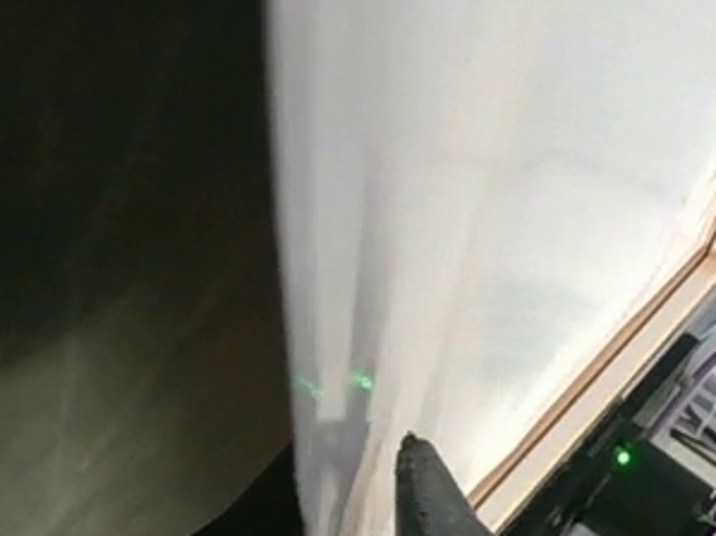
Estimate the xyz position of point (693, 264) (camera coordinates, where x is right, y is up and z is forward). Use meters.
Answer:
(0.151, 0.001, 0.461)

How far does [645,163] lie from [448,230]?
0.12 m

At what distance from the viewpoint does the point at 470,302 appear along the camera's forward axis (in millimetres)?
251

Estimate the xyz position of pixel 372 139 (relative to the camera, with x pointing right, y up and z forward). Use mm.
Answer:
(2, 20, 167)

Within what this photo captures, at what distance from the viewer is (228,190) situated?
0.479 ft

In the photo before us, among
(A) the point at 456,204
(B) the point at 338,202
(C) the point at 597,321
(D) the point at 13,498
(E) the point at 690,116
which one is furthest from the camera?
(C) the point at 597,321

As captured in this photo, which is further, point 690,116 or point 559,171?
point 690,116

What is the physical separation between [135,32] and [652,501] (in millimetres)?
499

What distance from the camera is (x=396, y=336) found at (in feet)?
0.73

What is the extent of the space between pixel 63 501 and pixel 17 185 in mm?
64

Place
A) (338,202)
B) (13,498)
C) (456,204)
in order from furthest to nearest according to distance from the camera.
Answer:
(456,204), (338,202), (13,498)

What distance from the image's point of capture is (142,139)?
0.413 ft

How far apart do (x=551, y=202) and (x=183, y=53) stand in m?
0.15

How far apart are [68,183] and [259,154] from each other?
0.03 metres

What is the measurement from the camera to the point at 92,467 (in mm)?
159

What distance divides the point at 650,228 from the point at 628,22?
0.473 feet

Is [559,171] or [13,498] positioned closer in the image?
[13,498]

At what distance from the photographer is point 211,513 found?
0.681ft

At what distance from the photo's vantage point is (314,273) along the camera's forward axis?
0.18 meters

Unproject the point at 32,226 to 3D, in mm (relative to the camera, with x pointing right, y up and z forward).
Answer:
(-37, 5, 120)

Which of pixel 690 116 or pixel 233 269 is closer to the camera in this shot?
pixel 233 269

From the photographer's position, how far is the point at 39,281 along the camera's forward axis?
0.413 feet

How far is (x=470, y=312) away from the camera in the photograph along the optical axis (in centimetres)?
25.6
